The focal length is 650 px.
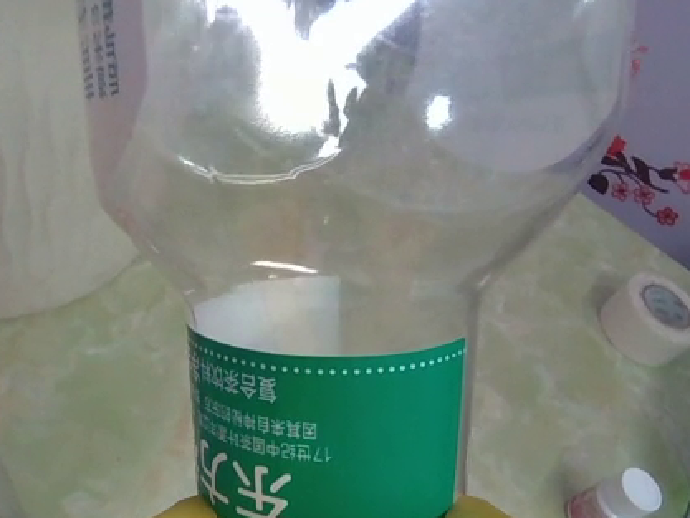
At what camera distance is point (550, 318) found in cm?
50.3

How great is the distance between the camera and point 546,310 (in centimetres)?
50.9

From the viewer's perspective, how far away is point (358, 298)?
0.074 meters

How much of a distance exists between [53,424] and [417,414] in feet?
0.984

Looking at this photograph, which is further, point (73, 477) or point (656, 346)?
point (656, 346)

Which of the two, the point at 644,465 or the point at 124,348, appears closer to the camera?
the point at 124,348

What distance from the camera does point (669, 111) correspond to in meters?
0.627

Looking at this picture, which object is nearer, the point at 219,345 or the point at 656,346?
the point at 219,345

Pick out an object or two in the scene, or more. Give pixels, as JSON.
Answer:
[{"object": "green band label", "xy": [326, 455]}]

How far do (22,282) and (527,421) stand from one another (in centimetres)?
31.9

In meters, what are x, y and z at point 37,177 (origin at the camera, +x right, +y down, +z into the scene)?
(-0.133, -0.035, 0.277)

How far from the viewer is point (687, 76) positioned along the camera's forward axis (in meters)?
0.607

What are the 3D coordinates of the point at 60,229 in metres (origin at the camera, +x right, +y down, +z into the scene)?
(-0.140, -0.015, 0.315)

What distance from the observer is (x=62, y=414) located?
0.328 metres

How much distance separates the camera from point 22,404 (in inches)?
12.75

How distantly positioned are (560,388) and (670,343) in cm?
9.8

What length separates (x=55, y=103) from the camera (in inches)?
9.88

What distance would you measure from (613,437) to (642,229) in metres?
0.317
